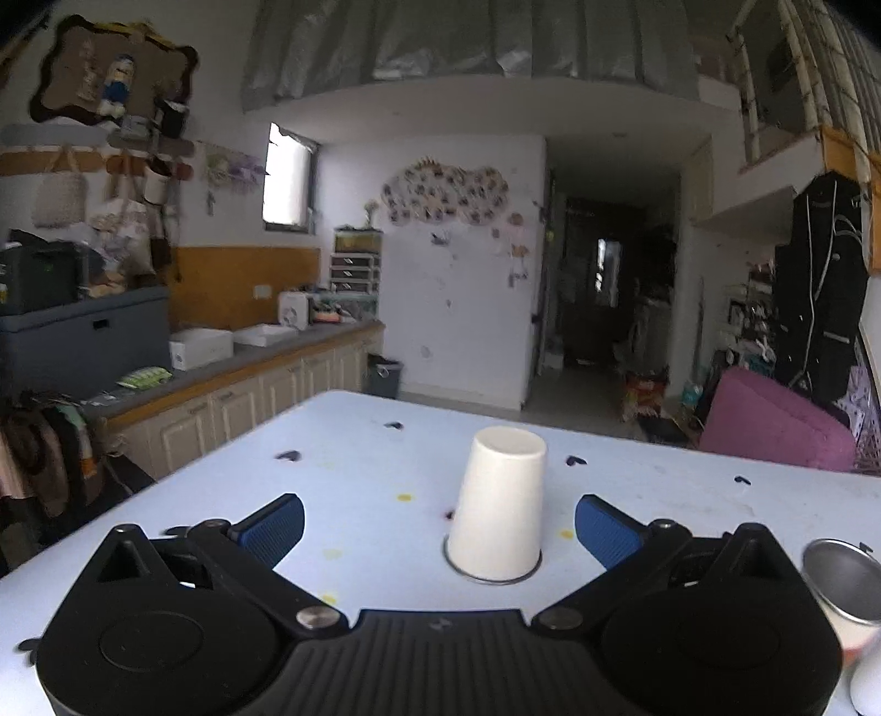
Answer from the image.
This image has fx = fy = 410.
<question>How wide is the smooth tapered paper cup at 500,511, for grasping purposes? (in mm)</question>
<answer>The physical width of the smooth tapered paper cup at 500,511 comes out to 64 millimeters.</answer>
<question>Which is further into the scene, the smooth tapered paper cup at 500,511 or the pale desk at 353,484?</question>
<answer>Ranking the smooth tapered paper cup at 500,511 and the pale desk at 353,484 by depth, the farther comes out as the pale desk.</answer>
